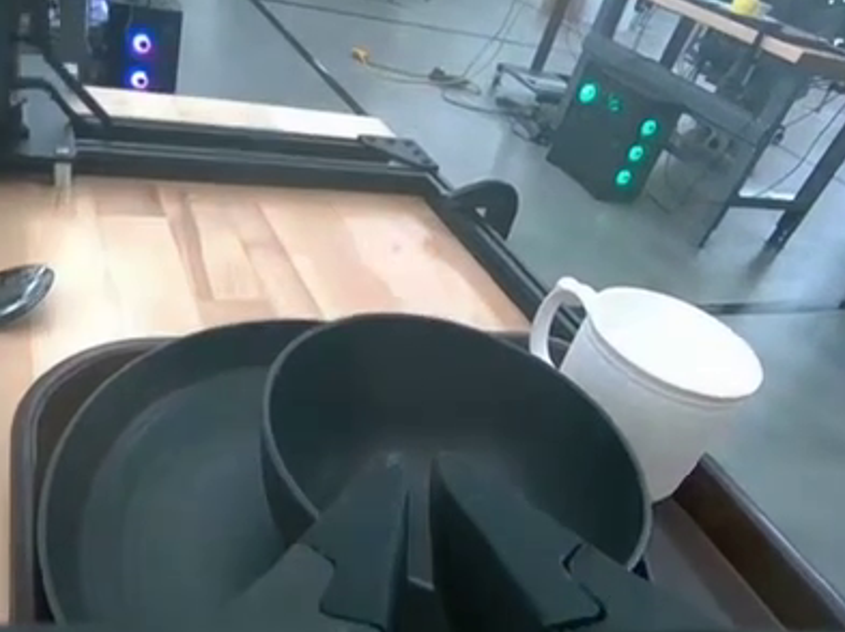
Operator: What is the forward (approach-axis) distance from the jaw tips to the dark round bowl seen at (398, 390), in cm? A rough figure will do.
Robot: 20 centimeters ahead.
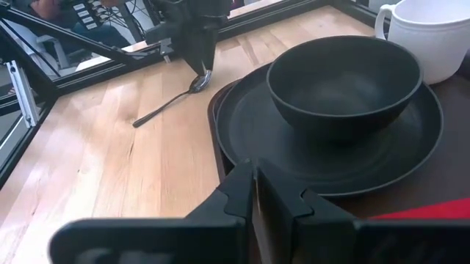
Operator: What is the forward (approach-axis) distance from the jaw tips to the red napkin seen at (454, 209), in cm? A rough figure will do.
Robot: 7 centimeters ahead.
